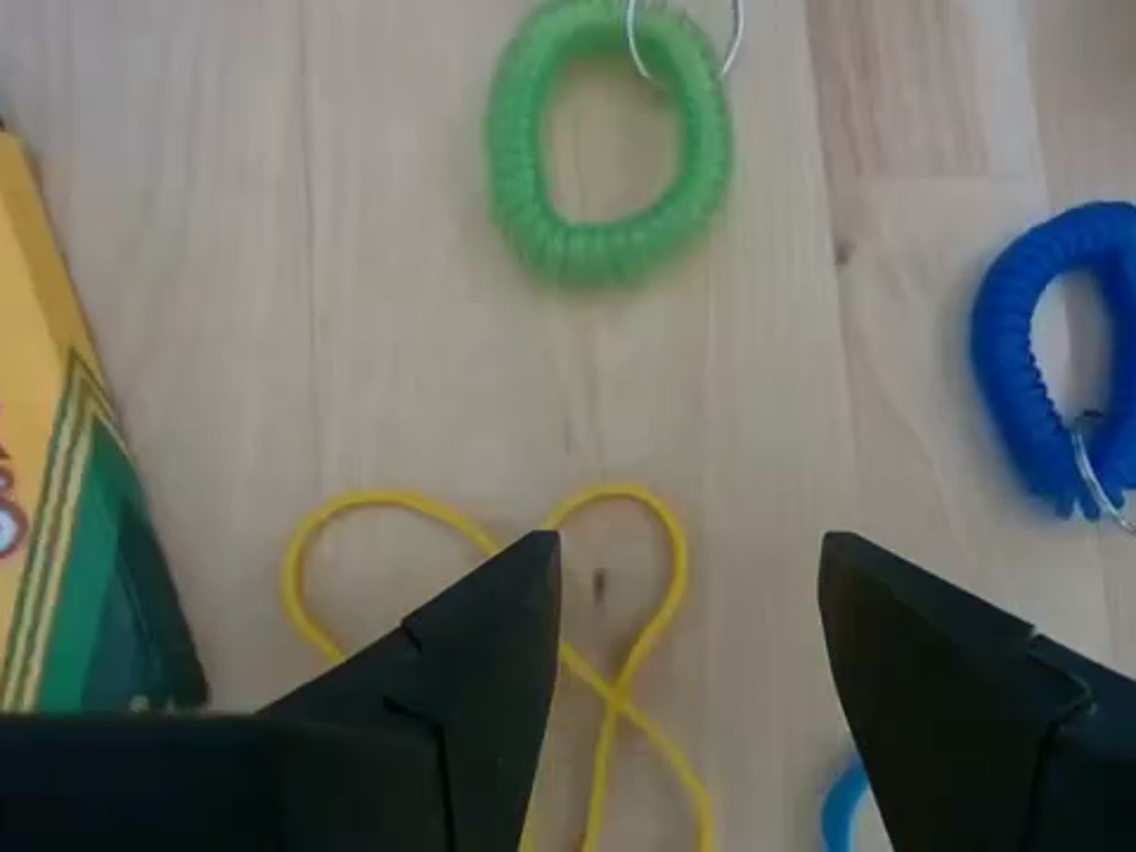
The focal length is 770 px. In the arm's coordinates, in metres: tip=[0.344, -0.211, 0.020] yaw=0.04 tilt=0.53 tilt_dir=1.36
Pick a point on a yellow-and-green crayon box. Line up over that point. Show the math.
Yellow-and-green crayon box: pixel (20, 618)
Going straight down, the gripper lands at: (654, 565)
Offset right in the picture: about -0.094 m
Offset up in the picture: about -0.008 m
Picture right, in the arm's axes = (cos(yaw), sin(yaw)) = (cos(0.04), sin(0.04)) = (0.999, 0.040)
Picture up, in the arm's axes = (-sin(yaw), cos(yaw)) = (-0.040, 0.999)
Move = offset right * picture right + offset up * picture up = -0.094 * (0.999, 0.040) + (-0.008) * (-0.040, 0.999) = (-0.094, -0.012) m
Goal = tip + move = (0.344, -0.211) + (-0.094, -0.012) = (0.250, -0.223) m
Length of the move = sqrt((-0.094)^2 + (-0.012)^2) = 0.095 m
Lined up to begin with (within 0.02 m)? 0.095 >= 0.02, so no
